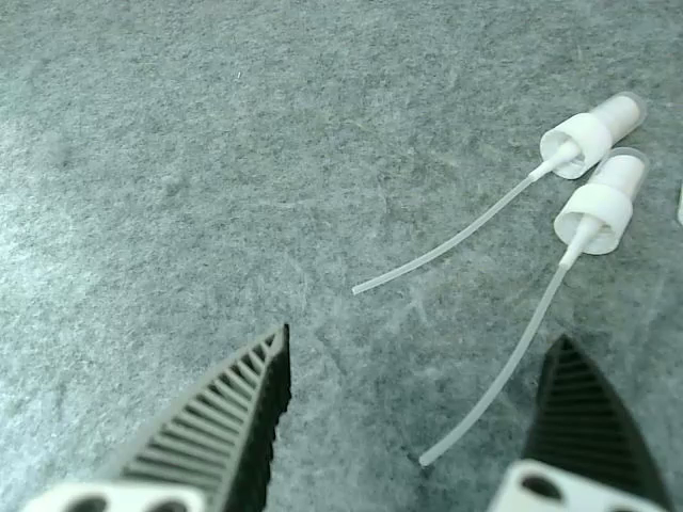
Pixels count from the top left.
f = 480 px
- depth to the spot at pixel (x=320, y=17) (mm): 245
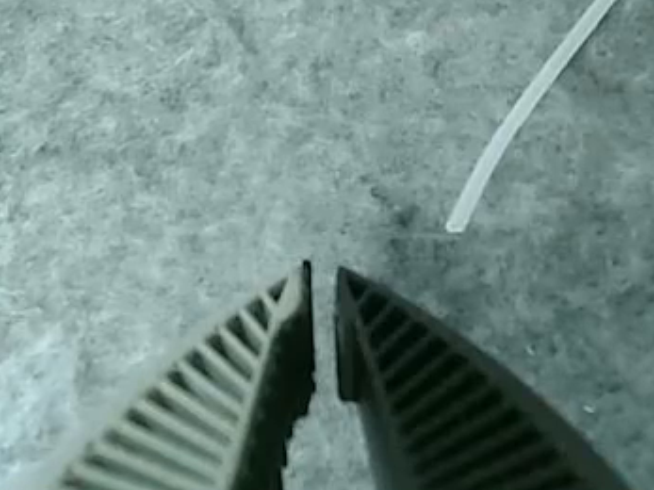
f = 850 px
- depth to the spot at pixel (x=266, y=377) (mm): 108
